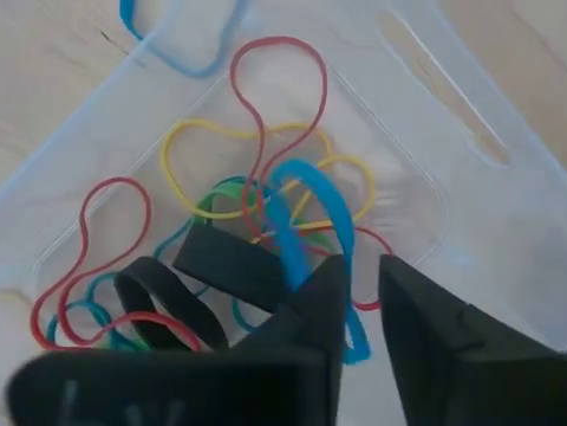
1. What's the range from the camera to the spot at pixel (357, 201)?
about 16.7 centimeters
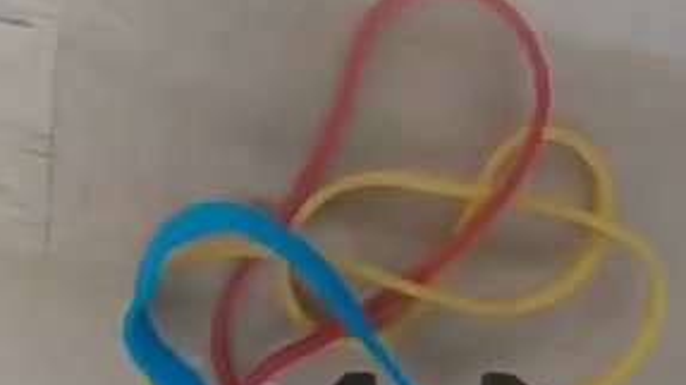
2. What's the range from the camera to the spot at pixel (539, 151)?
about 11.6 centimeters
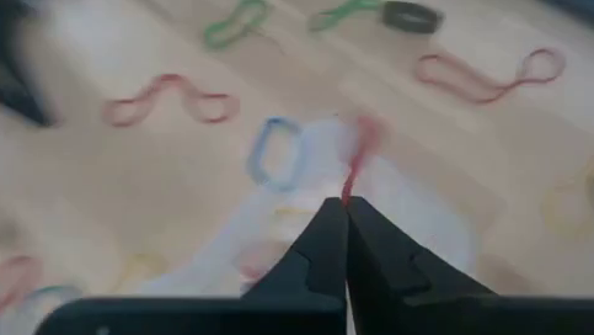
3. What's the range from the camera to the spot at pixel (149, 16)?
about 42.4 centimeters
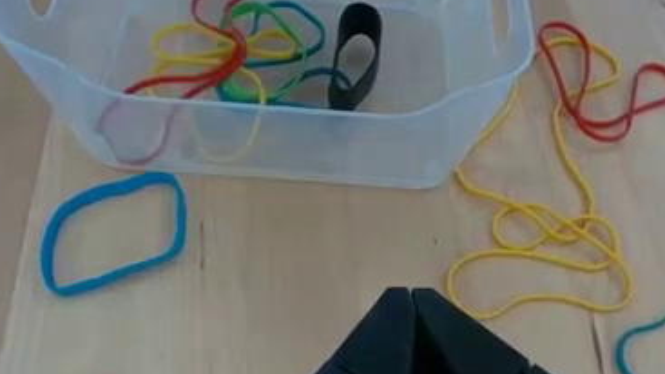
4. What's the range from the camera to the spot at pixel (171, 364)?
about 22.4 centimeters
